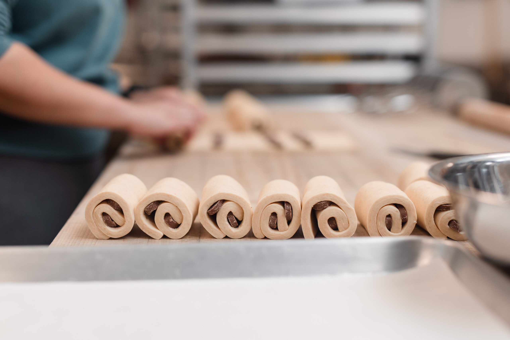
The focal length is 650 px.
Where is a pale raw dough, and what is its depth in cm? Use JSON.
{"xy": [124, 198], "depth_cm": 57.3}
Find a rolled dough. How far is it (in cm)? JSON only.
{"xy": [169, 204], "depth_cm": 57.8}
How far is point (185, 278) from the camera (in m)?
0.520
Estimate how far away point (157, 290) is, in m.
0.507
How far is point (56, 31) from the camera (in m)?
0.837
